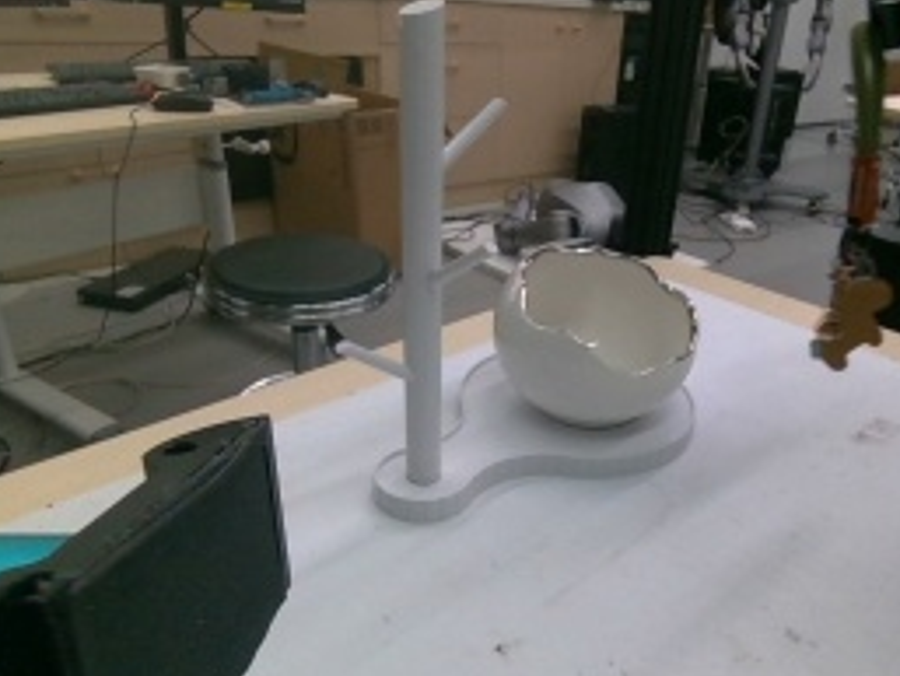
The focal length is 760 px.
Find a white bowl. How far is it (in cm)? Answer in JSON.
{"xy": [597, 323], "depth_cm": 54.6}
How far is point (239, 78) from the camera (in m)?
1.670
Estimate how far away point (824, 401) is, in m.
0.610
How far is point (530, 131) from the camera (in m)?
3.404
